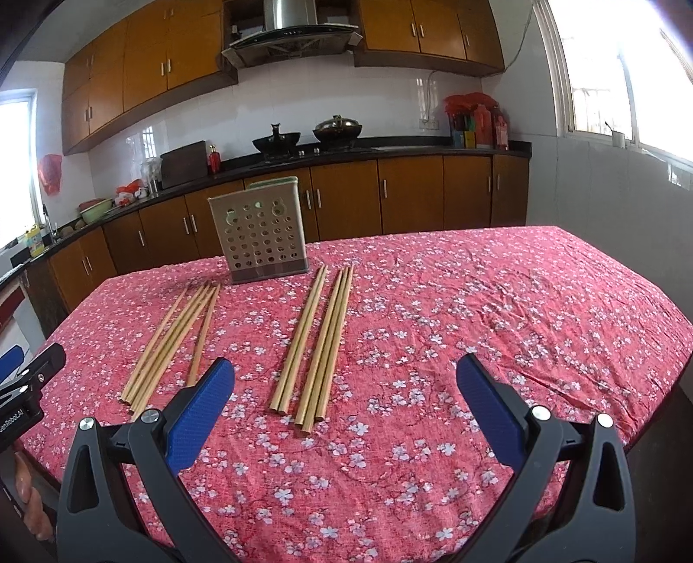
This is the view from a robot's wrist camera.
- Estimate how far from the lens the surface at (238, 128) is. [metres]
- 1.651 m.
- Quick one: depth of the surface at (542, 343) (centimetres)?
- 21.8 cm.
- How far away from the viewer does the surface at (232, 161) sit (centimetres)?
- 173.9 cm.
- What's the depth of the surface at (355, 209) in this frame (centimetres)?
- 151.2 cm.
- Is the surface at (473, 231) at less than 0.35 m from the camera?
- No.
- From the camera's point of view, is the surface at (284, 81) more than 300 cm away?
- No.
